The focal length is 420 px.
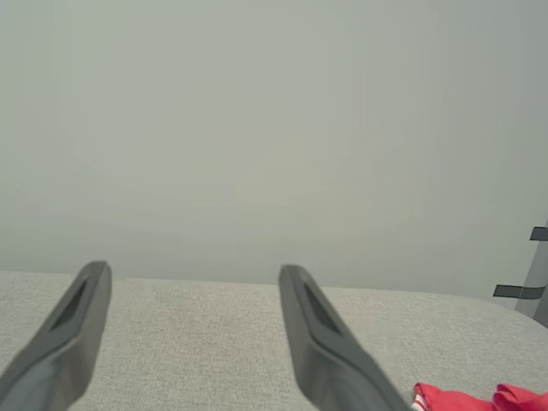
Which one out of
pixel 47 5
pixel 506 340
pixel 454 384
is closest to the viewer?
pixel 454 384

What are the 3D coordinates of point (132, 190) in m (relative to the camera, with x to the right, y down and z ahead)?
(-0.223, -0.024, 0.648)

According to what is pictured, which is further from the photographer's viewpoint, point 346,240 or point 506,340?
point 346,240

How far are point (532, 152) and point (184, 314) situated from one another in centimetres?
49.5

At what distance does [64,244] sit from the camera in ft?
2.250

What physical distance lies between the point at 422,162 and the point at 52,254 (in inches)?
23.98

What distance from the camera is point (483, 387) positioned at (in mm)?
363

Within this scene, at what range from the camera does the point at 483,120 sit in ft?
1.985

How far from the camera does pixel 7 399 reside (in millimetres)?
59

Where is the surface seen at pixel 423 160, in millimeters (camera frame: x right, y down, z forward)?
(194, -58, 625)

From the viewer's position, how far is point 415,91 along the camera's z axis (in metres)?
0.593

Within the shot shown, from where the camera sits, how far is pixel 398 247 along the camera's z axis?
67.2 cm

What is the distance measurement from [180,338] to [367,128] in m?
0.387

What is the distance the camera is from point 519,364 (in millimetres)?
406

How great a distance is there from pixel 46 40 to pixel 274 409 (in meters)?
0.573

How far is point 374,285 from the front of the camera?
69.6 cm

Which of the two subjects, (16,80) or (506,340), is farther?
(16,80)

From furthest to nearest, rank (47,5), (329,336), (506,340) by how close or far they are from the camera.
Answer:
(47,5)
(506,340)
(329,336)

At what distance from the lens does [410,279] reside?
69.1cm

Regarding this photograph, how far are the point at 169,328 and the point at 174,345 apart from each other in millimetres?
27

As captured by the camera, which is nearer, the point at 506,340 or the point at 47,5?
the point at 506,340

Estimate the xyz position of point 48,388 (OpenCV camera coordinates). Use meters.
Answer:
(-0.038, 0.032, 0.064)

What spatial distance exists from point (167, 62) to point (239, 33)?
0.104 m
